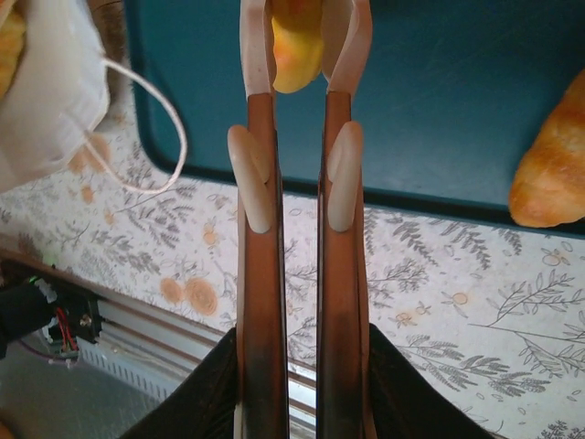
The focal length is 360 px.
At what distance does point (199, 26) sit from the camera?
0.842 feet

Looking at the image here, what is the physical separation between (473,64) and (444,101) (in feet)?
0.072

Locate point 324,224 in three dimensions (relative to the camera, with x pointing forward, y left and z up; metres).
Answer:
(0.082, -0.007, 0.000)

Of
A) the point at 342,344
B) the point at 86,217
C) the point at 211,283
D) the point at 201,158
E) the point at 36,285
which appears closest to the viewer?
the point at 342,344

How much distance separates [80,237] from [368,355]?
0.429 meters

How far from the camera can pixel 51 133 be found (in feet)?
1.060

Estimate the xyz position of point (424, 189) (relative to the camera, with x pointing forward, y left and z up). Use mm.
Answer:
(216, -79, 20)

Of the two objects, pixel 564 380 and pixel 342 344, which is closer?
pixel 342 344

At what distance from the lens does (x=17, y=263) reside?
0.493 m

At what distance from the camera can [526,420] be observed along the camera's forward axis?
0.756 ft

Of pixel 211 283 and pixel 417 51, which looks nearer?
pixel 417 51

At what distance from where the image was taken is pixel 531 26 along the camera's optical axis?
17.0cm

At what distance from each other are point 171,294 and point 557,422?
32.8 centimetres

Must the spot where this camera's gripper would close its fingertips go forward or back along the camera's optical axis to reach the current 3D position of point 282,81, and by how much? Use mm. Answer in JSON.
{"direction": "forward", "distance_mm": 58}

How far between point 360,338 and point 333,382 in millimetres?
11

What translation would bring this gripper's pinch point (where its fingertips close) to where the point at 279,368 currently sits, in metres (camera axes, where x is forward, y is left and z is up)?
(-0.020, 0.005, 0.001)

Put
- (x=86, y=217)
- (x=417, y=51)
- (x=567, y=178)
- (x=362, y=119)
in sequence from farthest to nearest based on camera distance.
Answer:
(x=86, y=217), (x=362, y=119), (x=417, y=51), (x=567, y=178)

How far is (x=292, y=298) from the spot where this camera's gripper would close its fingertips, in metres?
0.198

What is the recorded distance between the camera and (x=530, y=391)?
22.4 centimetres

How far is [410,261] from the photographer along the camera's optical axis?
0.778 feet

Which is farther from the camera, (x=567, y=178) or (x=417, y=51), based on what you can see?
(x=417, y=51)

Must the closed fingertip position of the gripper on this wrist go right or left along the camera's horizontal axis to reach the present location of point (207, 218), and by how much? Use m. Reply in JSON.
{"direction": "left", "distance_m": 0.078}

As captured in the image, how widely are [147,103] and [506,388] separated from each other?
0.342 m

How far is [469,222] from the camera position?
0.200 metres

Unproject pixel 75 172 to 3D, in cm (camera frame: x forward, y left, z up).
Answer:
(38.2, 23.7, 5.5)

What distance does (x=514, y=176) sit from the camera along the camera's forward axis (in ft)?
0.629

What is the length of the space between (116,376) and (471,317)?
1.406ft
